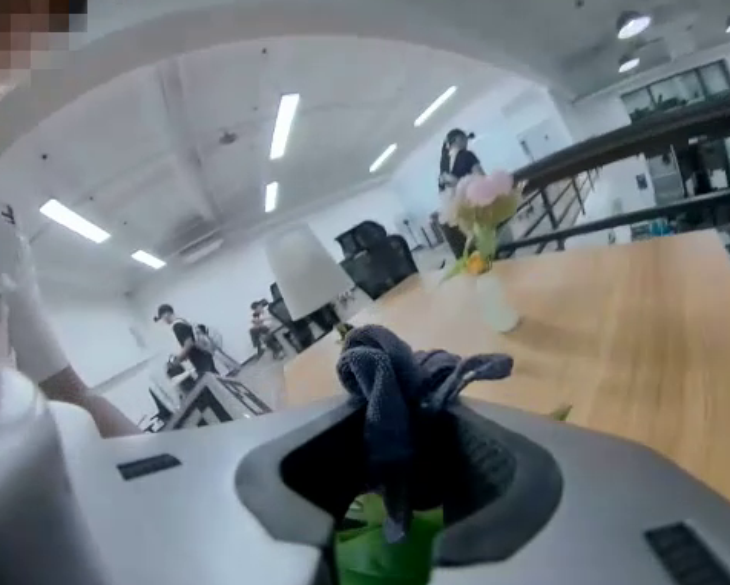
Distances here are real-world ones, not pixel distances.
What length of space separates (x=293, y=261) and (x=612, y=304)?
23.21 inches

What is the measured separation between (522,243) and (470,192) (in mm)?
551

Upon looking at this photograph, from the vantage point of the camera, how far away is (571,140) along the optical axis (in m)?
2.592

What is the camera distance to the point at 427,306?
0.715 metres

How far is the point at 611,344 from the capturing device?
205 millimetres

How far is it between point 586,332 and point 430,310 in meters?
0.439

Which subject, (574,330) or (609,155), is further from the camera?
(609,155)

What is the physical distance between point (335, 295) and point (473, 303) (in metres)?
0.354

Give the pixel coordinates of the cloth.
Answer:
[396, 395]

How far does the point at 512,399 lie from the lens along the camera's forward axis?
0.253 meters

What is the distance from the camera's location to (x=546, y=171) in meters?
0.473

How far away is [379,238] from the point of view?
1.282 metres

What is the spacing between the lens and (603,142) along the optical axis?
0.306m

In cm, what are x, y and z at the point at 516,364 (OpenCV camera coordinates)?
(22.6, 11.5, 30.0)

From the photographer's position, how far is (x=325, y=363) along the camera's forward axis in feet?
2.437

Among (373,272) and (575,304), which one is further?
(373,272)

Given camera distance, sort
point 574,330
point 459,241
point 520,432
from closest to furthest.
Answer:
point 520,432 → point 574,330 → point 459,241

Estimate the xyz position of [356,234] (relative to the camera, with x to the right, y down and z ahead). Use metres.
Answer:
(-0.052, -0.327, 1.286)
